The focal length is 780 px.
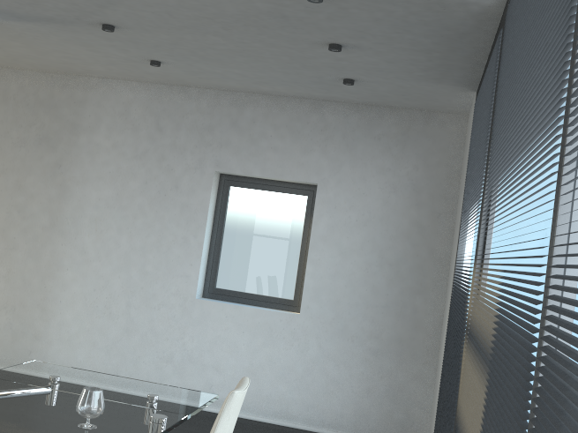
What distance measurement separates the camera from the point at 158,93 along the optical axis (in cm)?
681

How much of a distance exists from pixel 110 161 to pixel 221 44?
7.19 feet

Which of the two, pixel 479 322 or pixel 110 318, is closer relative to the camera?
pixel 479 322

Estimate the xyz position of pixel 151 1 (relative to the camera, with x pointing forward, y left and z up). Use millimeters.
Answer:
(4297, 767, 1200)

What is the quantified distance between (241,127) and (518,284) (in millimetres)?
4743

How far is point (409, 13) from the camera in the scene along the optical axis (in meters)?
3.93

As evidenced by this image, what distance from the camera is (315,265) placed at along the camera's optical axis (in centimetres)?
650

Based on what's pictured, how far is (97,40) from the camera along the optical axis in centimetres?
543

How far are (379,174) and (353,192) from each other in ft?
0.87

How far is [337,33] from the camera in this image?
445 centimetres

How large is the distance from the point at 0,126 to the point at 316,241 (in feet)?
10.1

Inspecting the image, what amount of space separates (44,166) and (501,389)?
5.72m

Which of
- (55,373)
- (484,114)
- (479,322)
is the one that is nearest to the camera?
(479,322)

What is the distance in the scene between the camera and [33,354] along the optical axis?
22.5ft

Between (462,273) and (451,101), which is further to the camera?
(451,101)

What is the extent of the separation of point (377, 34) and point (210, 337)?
323cm

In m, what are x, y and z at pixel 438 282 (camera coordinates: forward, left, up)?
(6.33, -1.19, -0.53)

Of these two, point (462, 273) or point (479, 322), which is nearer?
point (479, 322)

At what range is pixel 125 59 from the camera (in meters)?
5.96

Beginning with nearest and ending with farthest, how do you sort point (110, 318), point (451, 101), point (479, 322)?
point (479, 322), point (451, 101), point (110, 318)

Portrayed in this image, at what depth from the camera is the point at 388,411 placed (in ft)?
20.8

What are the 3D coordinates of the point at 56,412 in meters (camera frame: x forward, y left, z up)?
(2.88, 0.86, -0.72)

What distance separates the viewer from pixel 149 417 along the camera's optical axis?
3.02 metres
